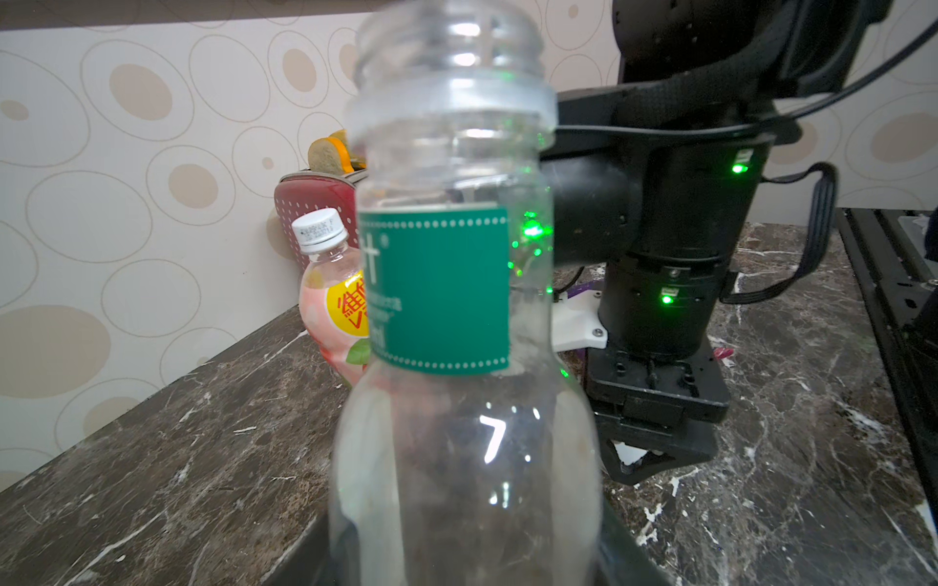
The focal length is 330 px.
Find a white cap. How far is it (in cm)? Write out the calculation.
Location: (320, 233)
Edge pixels: (296, 239), (342, 222)
Span in the image = √((342 − 296)² + (239 − 222)²) = 49 px
Physical span ≈ 3.0 cm
Distance from the camera = focal length × physical span ÷ span in the image = 330 × 3.0 ÷ 49 = 20.2 cm
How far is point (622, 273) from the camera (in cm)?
15.1
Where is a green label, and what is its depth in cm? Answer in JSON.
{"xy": [435, 257], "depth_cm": 5.5}
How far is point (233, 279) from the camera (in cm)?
53.5
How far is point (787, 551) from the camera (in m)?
0.202
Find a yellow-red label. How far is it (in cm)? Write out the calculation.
Location: (347, 294)
Edge pixels: (344, 281), (349, 333)
Span in the image = √((349 − 344)² + (333 − 281)²) = 52 px
Physical span ≈ 3.3 cm
Distance from the camera = focal length × physical span ÷ span in the image = 330 × 3.3 ÷ 52 = 20.9 cm
